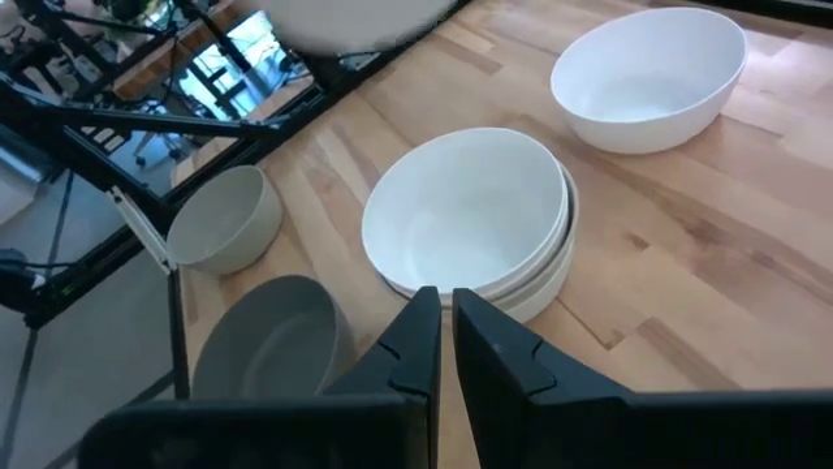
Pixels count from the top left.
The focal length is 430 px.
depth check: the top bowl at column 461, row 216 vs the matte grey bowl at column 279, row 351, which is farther matte grey bowl
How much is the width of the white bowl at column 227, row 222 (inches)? 6.3
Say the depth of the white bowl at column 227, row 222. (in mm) 614
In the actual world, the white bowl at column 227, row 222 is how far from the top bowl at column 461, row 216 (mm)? 397
